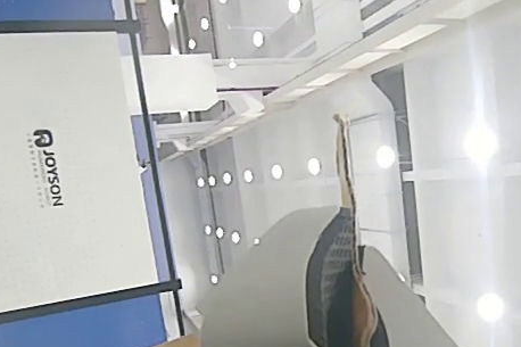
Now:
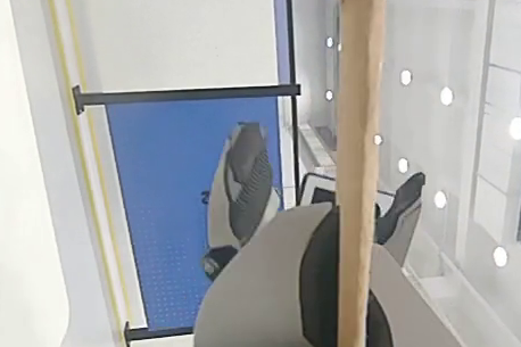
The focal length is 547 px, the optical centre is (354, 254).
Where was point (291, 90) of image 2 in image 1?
[172, 285]
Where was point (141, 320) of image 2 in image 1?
out of view
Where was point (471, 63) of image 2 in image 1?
hidden
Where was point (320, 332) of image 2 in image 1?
moved
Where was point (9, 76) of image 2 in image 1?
out of view
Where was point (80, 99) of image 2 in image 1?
out of view
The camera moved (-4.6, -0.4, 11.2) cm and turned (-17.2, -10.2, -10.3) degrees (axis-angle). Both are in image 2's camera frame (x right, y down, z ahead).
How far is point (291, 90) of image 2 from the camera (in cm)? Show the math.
Same point in image 1: (172, 285)
Lens distortion: small
Corrected for the turn = (172, 285) rotated by (17.2, 10.2, 10.3) degrees = (283, 96)
Parallax in x = 283 - 291 = -8 px, too small to triangulate
Estimated depth: about 298.2 cm
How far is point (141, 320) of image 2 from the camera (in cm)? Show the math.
Same point in image 1: out of view, so can't triangulate
Estimated depth: about 346.2 cm
